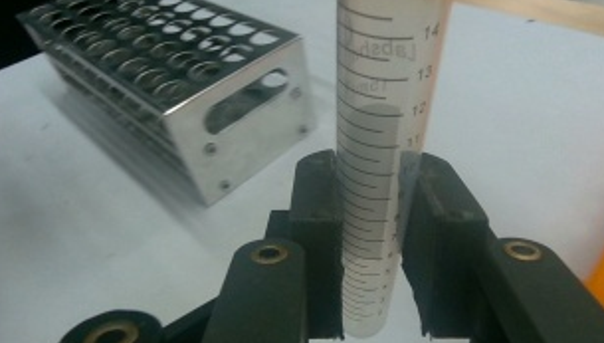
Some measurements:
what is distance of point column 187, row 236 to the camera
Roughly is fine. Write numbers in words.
Eleven inches
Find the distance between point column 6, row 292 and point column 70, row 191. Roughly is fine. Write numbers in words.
Three inches
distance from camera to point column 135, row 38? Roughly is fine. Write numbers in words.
Twelve inches
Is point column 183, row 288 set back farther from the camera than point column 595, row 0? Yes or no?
No
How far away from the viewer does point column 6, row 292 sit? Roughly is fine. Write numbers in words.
Ten inches
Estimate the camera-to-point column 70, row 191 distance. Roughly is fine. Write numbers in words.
Thirteen inches
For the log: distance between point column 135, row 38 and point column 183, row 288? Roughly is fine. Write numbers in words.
Seven inches
